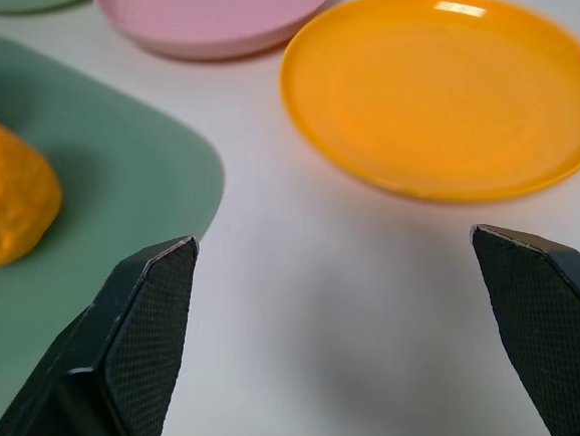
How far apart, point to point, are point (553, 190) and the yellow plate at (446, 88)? roughly 9.8 centimetres
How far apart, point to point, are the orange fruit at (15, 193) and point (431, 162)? roughly 21.2 centimetres
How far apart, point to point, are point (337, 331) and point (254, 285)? roughly 4.5 centimetres
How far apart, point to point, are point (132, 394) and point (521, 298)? roughly 7.5 centimetres
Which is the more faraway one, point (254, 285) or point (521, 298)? point (254, 285)
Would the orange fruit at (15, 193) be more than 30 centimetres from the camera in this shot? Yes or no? no
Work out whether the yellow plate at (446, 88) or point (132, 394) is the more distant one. the yellow plate at (446, 88)
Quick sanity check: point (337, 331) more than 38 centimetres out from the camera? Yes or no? no
